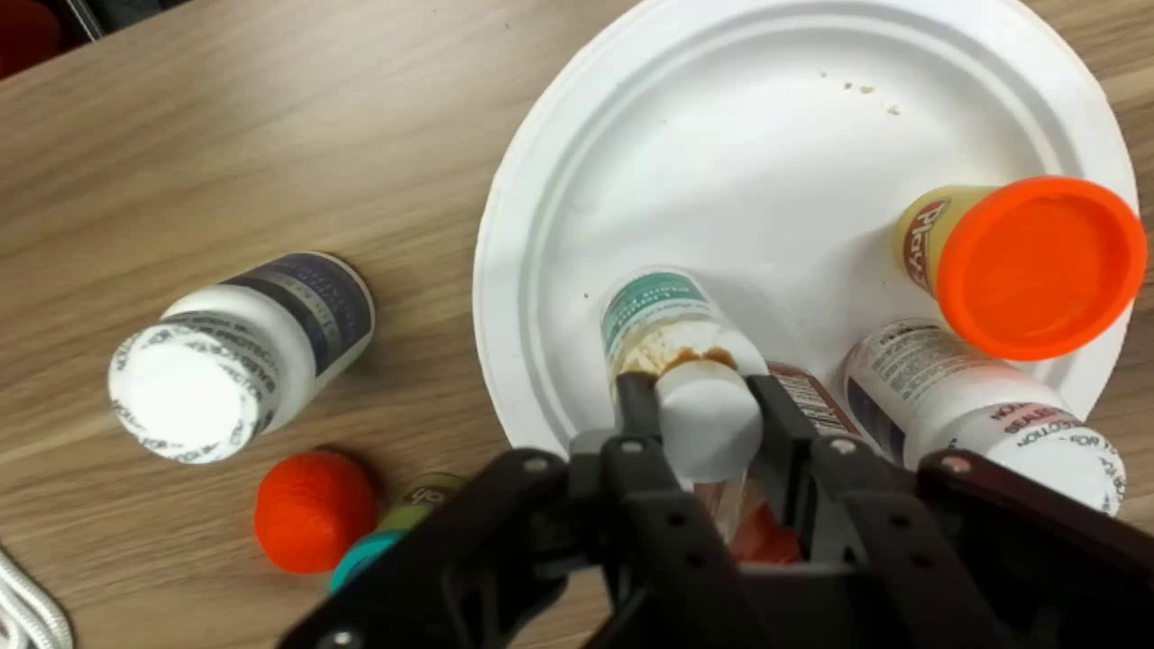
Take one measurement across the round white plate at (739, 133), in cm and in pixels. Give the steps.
Real size ≈ 20.2 cm
Edges: (476, 254), (1112, 116)
Size in pixels = sqrt((1112 - 476)^2 + (254 - 116)^2) = 651 px
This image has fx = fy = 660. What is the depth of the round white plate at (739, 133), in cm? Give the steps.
Distance from the camera = focal length * real size / size in pixels = 660 * 20.2 / 651 = 20.5 cm
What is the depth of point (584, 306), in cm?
24.4
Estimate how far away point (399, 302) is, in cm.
25.0
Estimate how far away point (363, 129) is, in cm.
23.1
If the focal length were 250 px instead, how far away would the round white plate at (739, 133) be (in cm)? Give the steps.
Distance from the camera = focal length * real size / size in pixels = 250 * 20.2 / 651 = 7.8 cm
